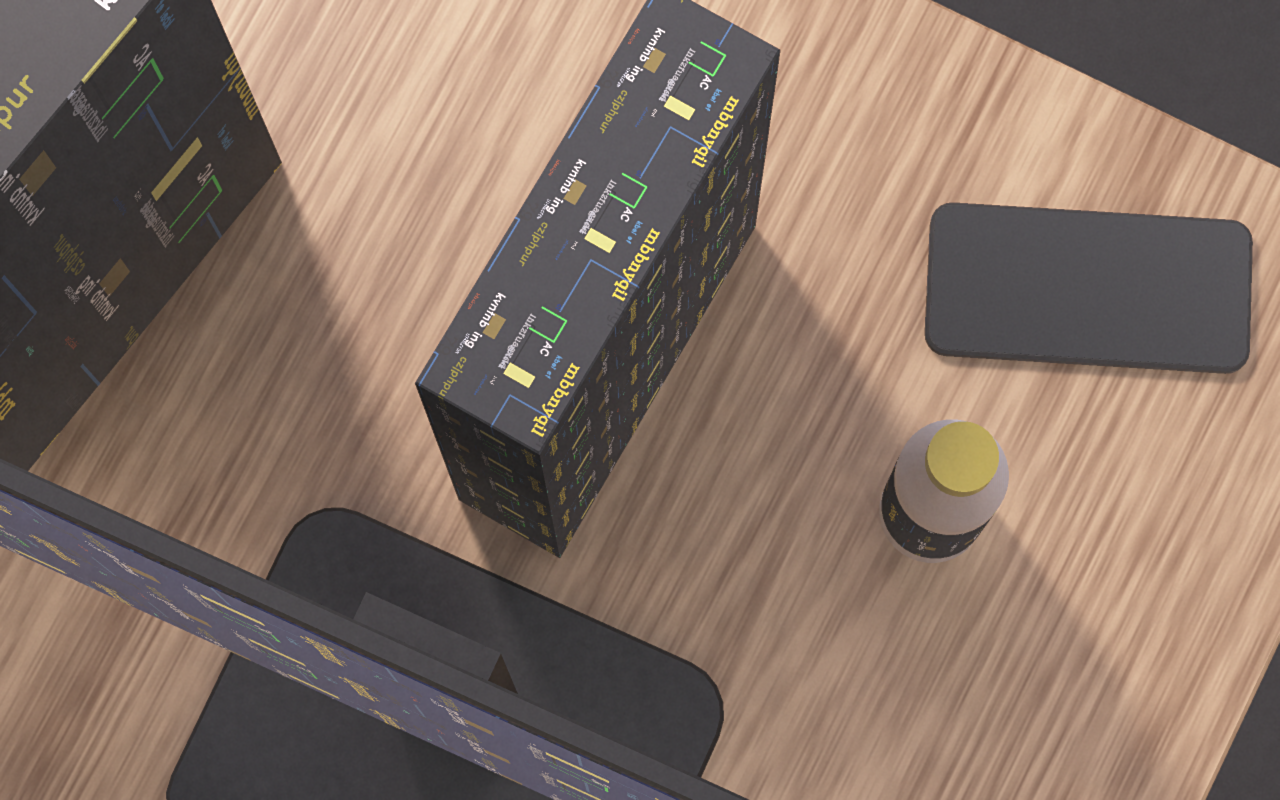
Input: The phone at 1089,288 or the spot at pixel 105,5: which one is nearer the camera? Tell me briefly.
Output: The spot at pixel 105,5 is nearer the lens.
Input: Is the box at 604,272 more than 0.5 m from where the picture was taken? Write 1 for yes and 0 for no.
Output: 1
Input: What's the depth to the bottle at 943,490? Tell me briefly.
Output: That's 1.28 m.
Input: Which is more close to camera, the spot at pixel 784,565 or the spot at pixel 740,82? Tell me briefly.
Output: The spot at pixel 740,82 is nearer the lens.
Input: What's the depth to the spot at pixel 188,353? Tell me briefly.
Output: Looks like 1.43 m.
